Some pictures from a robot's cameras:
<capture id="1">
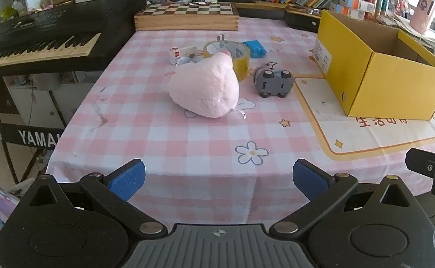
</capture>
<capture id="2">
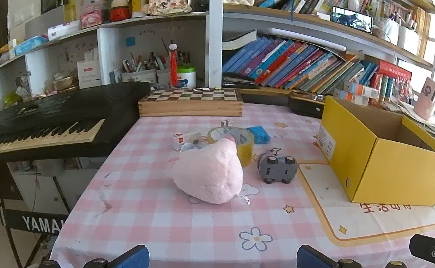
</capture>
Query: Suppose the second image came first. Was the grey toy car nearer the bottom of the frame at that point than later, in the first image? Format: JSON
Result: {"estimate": "yes"}
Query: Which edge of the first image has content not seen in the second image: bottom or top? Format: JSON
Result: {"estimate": "bottom"}
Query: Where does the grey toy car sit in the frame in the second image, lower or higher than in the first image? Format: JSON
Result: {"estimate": "lower"}
